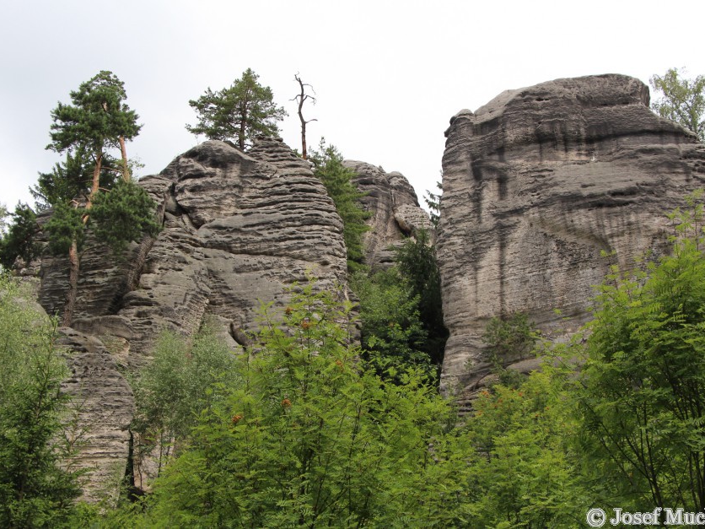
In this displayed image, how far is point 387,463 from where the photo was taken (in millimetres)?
10586

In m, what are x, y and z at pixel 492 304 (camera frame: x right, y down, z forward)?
(5.76, 1.64, 31.18)

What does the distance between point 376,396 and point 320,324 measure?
1354 mm

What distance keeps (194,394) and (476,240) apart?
561 inches

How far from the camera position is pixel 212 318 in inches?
1236

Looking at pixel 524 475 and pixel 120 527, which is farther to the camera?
pixel 120 527

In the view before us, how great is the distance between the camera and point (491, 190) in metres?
33.5

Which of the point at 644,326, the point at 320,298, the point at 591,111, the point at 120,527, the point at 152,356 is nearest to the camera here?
the point at 644,326

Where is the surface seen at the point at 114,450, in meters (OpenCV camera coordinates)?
(-7.26, 5.68, 23.01)

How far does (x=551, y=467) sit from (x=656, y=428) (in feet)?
11.7

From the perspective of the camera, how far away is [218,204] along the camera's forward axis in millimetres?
36868

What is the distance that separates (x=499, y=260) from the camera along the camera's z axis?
31.8 m

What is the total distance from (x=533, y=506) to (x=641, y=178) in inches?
908

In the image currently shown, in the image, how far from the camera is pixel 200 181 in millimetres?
37460

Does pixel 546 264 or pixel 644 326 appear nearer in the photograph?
pixel 644 326

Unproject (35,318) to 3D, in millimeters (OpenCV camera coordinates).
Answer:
(-9820, 1674, 23426)

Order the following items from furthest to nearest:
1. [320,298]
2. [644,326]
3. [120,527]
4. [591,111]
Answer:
1. [591,111]
2. [120,527]
3. [320,298]
4. [644,326]

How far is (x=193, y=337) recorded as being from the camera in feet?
99.5

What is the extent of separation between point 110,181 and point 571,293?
21.0m

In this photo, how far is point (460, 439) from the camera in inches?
552

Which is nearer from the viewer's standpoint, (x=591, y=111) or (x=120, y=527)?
(x=120, y=527)

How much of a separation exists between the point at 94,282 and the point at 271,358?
23.2 metres

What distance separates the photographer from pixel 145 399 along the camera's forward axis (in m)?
25.3
